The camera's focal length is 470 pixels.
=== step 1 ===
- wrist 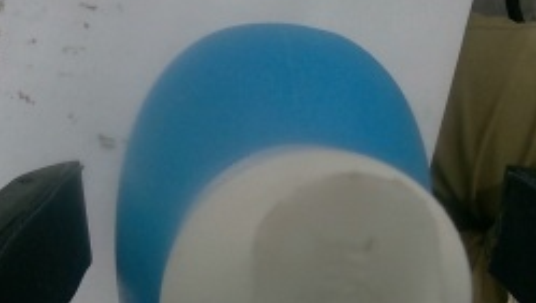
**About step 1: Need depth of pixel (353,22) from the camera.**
~23.6 cm

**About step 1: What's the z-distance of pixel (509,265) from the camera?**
~9.4 cm

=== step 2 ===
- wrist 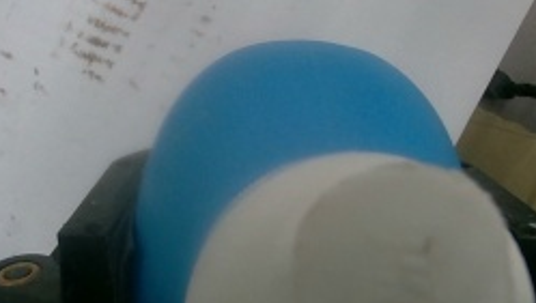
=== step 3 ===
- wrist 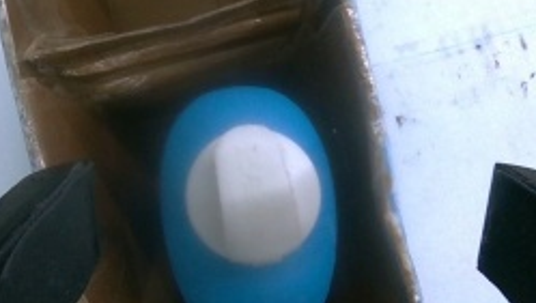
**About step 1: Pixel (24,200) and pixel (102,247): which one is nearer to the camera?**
pixel (24,200)

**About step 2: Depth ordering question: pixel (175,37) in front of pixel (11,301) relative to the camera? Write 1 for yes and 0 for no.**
0

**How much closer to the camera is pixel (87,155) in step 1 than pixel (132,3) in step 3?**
7.9 cm

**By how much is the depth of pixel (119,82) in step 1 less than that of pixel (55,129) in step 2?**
7.6 cm

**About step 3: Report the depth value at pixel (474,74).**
~32.4 cm

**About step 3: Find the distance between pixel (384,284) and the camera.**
~15.8 cm

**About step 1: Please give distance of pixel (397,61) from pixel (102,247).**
~17.6 cm

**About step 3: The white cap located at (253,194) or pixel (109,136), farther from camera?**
pixel (109,136)

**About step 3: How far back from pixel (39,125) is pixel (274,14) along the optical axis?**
~2.6 cm

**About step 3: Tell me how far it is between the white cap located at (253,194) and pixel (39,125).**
~7.7 cm

